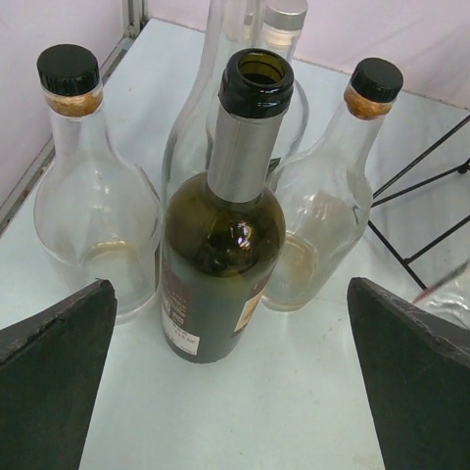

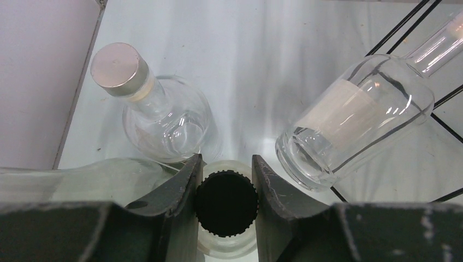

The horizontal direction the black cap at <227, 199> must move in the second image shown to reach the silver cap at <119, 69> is left.
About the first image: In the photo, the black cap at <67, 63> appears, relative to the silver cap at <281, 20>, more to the left.
